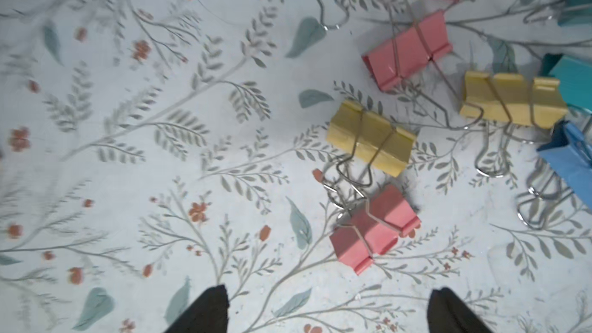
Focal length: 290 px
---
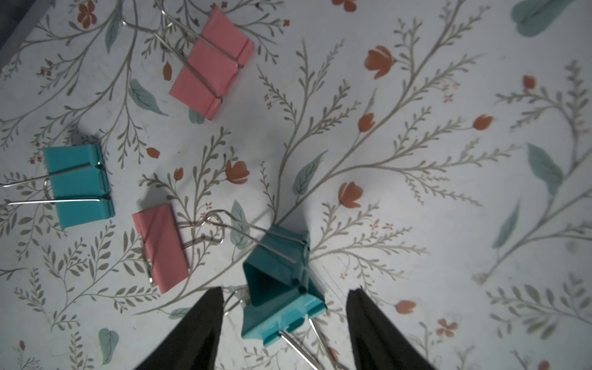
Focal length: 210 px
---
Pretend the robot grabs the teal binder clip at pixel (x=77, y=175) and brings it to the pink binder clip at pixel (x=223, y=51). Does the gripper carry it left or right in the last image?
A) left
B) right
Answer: B
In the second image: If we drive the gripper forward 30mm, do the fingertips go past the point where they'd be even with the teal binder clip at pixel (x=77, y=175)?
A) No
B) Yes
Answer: A
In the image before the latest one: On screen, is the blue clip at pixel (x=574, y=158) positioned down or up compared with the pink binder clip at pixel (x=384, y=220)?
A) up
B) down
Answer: A
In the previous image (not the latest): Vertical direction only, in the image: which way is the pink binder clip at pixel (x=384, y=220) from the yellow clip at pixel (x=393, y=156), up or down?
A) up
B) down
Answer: B
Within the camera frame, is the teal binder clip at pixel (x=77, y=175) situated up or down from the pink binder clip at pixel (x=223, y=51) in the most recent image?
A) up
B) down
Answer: B
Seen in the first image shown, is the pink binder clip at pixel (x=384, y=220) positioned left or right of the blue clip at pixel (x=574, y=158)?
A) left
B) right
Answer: A
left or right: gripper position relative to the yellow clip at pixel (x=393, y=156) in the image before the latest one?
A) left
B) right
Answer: A
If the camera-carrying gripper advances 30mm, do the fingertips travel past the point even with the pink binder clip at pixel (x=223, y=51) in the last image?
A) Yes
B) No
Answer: B
